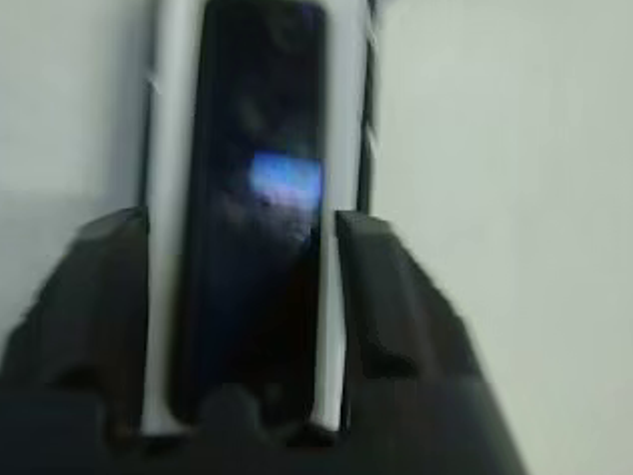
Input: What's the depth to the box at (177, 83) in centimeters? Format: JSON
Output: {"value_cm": 11.8}
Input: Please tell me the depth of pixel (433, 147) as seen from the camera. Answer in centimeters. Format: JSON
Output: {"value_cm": 16.3}
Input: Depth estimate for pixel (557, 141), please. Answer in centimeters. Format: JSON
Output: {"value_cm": 17.6}
